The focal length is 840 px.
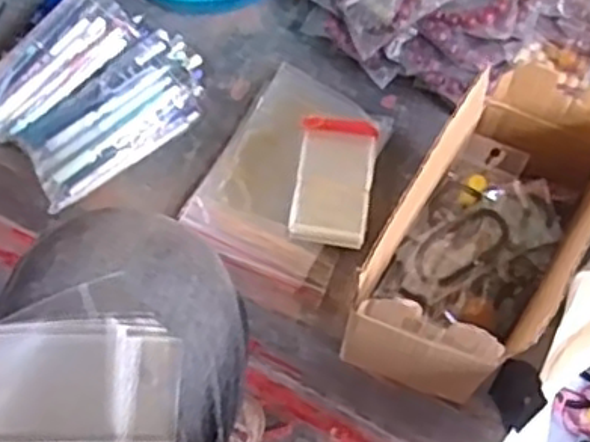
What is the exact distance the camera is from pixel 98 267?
1.342 ft

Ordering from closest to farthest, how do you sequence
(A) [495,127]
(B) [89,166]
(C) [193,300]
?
(C) [193,300] → (A) [495,127] → (B) [89,166]

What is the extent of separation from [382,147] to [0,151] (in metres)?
0.355

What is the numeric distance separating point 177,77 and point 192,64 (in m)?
0.047

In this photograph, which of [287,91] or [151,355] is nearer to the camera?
[151,355]

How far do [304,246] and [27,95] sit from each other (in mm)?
266

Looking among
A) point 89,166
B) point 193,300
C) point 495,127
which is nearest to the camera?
point 193,300

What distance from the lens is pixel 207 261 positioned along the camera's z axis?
0.445 metres

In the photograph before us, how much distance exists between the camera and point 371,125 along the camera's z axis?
759mm

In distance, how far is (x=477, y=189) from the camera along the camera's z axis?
618 mm

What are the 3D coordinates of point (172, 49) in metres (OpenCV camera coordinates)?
(-0.107, -0.150, 0.744)

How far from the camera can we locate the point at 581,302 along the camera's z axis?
60.1 centimetres

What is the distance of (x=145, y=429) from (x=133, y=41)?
45.9 cm

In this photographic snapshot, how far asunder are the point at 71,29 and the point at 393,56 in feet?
0.929

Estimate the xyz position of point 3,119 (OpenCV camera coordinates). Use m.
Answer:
(-0.244, -0.084, 0.715)

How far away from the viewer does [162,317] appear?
41.0cm

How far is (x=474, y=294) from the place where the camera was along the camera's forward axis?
0.590m

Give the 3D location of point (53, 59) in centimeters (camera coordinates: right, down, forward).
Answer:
(-20.7, -13.8, 73.3)

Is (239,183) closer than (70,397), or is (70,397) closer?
(70,397)

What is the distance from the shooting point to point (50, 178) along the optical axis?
0.714 meters

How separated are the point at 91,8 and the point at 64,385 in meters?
0.460

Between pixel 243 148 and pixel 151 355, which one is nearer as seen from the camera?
pixel 151 355

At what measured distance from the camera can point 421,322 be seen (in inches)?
21.12
